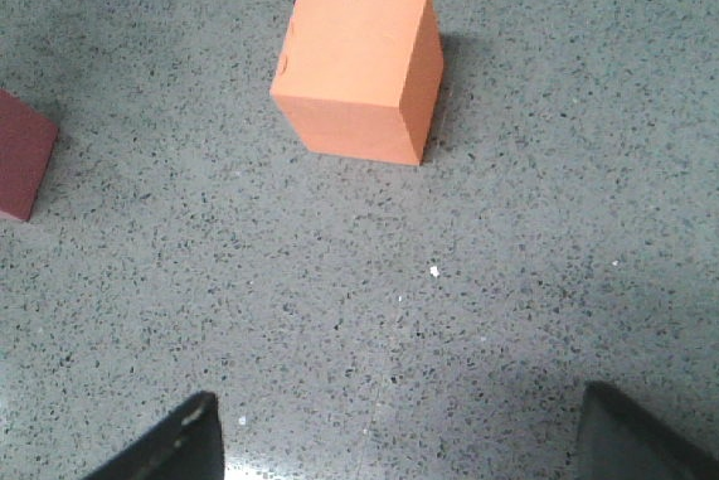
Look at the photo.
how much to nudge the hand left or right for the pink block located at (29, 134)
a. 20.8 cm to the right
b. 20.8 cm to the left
b.
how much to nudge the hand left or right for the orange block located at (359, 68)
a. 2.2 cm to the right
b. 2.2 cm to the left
b.
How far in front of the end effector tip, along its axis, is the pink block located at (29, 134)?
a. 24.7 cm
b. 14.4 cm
a.
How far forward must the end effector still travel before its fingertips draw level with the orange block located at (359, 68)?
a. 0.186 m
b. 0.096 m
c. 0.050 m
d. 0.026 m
a.
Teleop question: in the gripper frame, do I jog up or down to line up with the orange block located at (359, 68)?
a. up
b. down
a.
